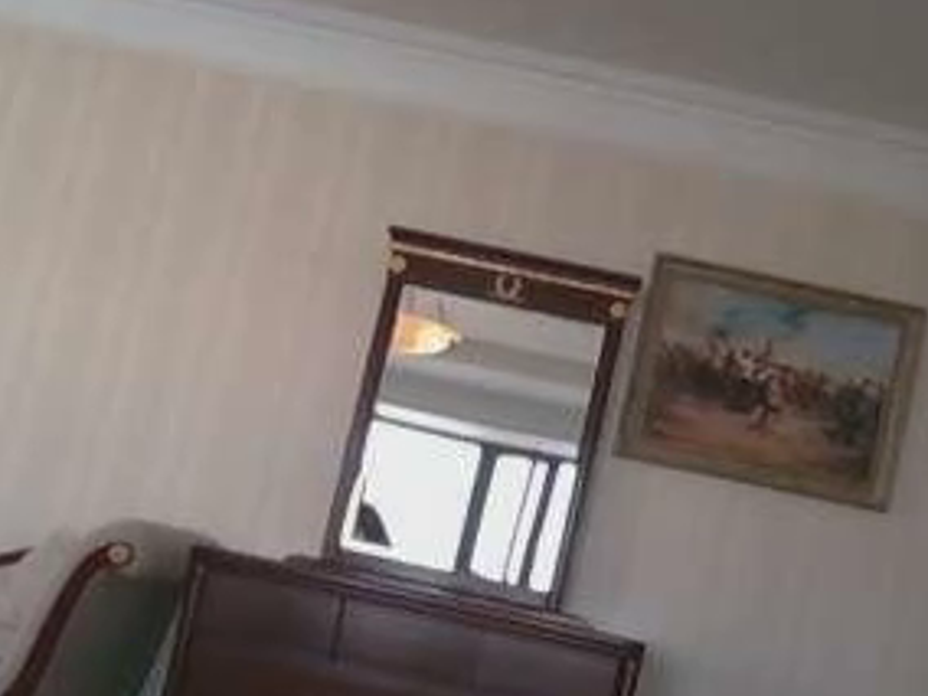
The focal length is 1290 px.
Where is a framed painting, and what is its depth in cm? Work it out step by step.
Location: (769, 380)
Edges: (634, 353), (906, 410)
Apparent size = sqrt((906 - 634)^2 + (410 - 353)^2) = 278 px
True size: about 80.6 cm
Distance from the camera = focal length * true size / apparent size = 1290 * 80.6 / 278 = 374.0 cm
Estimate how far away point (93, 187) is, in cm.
382.6
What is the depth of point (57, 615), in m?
2.99
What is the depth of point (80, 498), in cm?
375.1
